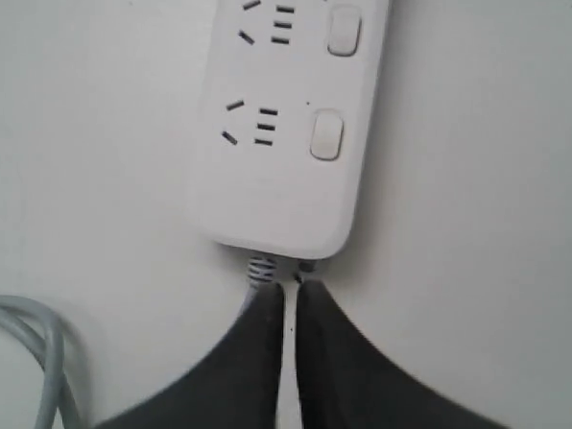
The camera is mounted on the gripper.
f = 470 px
Q1. Checking alignment with the switch at <345, 31>: does the arm go left or right? Tell me briefly.
A1. Right, that's it.

Q2. The power strip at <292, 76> closer than 20 cm to the fingertips? (yes/no)
A2. yes

Q3. How far forward must the end effector still travel before its fingertips draw even with the switch at <345, 31> in cm? Tell me briefly.
A3. 10.0 cm forward.

Q4. Identify whether the end effector should move up or down in the wrist image to point at the switch at <345, 31>. Answer in a sentence.
A4. It has to go up to point at the switch at <345, 31>.

